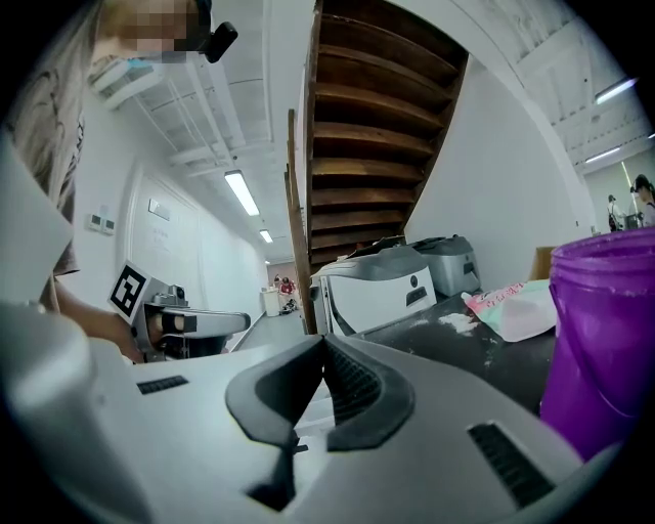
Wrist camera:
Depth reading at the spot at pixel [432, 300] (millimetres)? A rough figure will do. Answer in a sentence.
It's 668 millimetres away.
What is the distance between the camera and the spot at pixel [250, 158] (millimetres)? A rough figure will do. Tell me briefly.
1621 millimetres, roughly.
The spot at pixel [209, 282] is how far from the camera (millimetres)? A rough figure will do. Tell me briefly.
Somewhere near 1752 millimetres.
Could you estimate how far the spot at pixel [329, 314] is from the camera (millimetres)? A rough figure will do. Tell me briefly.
Somewhere near 796 millimetres.
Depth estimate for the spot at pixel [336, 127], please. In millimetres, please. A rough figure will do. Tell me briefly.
890 millimetres, roughly.
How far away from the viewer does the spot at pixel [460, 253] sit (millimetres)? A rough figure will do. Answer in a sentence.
The spot at pixel [460, 253] sits about 879 millimetres away.
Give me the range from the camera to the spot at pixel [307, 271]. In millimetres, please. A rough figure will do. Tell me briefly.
1710 millimetres or so.
